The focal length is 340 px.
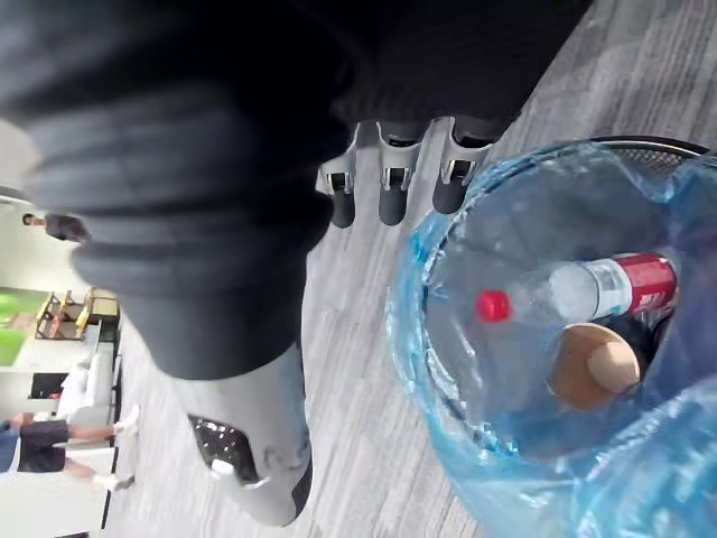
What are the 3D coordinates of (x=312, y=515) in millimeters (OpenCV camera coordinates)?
(-90, 580, 831)

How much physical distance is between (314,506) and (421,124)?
946 mm

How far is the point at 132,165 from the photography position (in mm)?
45

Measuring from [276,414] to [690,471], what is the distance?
0.16 m

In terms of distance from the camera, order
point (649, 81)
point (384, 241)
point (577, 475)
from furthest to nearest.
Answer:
1. point (384, 241)
2. point (649, 81)
3. point (577, 475)

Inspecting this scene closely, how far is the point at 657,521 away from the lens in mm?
126

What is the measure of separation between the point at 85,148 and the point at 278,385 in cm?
5.3

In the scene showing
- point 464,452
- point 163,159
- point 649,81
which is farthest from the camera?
point 649,81

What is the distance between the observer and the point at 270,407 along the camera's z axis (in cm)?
7.4

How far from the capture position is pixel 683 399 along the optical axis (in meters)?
0.14

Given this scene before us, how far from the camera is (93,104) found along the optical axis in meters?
0.04

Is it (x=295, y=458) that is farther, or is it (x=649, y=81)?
(x=649, y=81)

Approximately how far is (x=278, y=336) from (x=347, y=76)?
5.0 cm

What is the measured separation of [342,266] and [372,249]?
0.11 metres

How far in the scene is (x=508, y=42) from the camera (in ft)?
0.21

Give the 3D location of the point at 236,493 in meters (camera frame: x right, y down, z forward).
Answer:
(-0.028, 0.053, 0.083)

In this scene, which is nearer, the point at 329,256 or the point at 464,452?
the point at 464,452

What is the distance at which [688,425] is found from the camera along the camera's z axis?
0.425ft

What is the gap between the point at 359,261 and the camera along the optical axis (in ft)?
2.71

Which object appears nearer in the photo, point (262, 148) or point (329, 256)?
point (262, 148)

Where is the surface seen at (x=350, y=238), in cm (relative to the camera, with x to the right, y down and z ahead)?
(0.3, -10.8, 86.1)

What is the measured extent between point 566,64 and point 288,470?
0.66m

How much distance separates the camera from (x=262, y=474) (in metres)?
0.08
